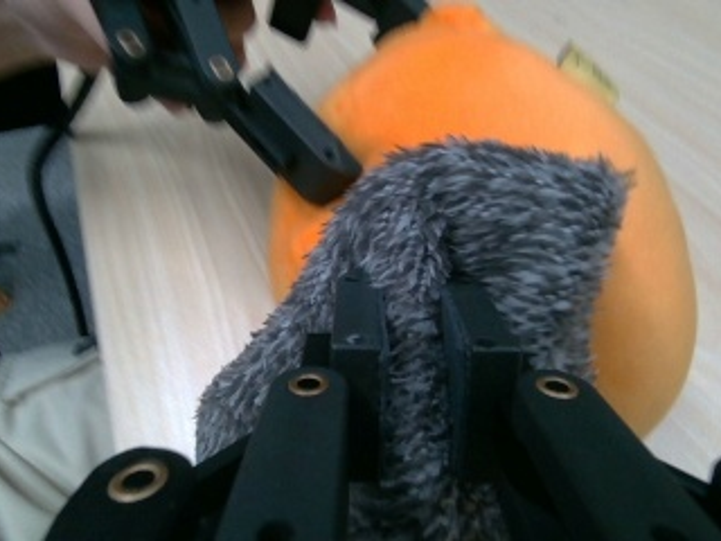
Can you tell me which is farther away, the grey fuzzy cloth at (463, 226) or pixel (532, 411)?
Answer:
grey fuzzy cloth at (463, 226)
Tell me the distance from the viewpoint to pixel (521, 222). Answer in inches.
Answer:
3.7
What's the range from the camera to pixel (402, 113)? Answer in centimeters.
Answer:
14.4
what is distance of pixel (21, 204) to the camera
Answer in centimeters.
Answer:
124.4
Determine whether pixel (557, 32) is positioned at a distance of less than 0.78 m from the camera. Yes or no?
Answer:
Yes
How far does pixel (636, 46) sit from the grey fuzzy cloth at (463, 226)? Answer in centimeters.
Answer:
31.1
